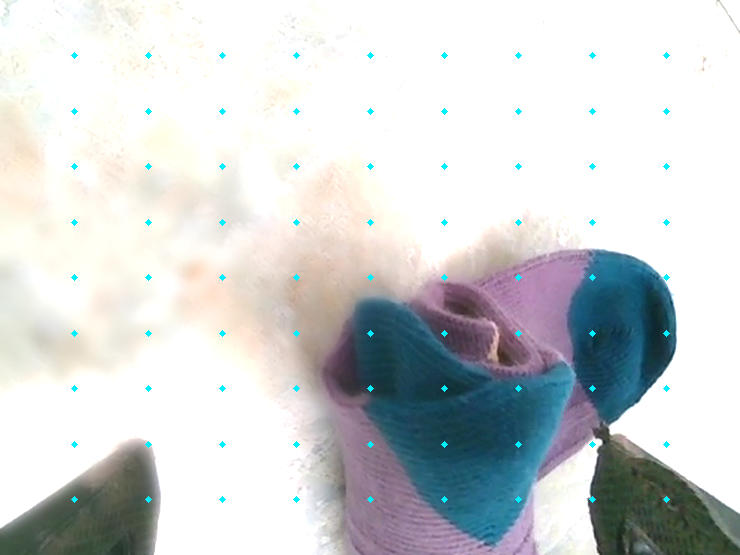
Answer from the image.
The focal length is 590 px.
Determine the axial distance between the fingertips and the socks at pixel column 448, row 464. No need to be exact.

2 centimetres

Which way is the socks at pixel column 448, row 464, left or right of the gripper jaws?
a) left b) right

b

